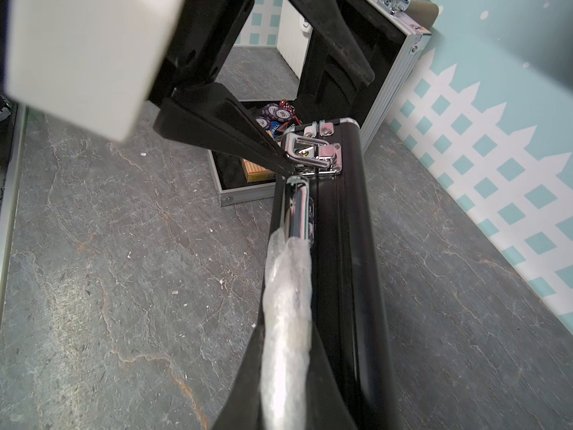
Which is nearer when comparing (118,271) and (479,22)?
(118,271)

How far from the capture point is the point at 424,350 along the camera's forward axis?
13.00 inches

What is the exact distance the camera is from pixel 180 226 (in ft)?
1.091

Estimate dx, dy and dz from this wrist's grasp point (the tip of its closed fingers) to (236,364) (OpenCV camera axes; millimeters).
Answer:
(-53, 104, 169)

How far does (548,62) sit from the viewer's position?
1.284 feet

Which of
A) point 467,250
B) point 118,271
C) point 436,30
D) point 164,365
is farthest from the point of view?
point 436,30

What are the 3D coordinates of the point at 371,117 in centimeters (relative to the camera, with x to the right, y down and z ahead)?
(12.0, -13.0, 34.4)

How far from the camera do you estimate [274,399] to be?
0.062 meters

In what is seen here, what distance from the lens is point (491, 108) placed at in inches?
18.26

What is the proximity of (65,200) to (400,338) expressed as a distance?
48.0 cm

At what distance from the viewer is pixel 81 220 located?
30.2cm

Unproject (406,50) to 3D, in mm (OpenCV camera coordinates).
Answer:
(134, -172, 270)

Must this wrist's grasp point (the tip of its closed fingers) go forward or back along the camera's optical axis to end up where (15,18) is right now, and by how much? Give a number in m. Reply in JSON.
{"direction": "back", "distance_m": 0.055}

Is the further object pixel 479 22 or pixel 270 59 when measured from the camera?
pixel 270 59

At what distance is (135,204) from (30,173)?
0.145 m

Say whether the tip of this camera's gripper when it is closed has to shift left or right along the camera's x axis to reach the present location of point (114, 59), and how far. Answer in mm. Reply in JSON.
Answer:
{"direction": "left", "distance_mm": 33}

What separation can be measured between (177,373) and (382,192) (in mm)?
420

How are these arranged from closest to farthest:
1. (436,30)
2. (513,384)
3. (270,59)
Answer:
(513,384) → (436,30) → (270,59)

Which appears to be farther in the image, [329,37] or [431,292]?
[431,292]

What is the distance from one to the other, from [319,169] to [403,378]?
28.8 cm

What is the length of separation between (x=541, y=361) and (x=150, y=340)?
53.2 cm

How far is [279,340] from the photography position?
0.237 feet

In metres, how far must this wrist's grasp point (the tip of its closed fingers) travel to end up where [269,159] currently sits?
0.090

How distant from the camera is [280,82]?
59.5 centimetres

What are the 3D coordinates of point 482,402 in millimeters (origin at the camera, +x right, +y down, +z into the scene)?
(243, 217, 314)

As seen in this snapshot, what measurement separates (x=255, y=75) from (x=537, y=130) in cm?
56.4

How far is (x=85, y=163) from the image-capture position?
0.345 meters
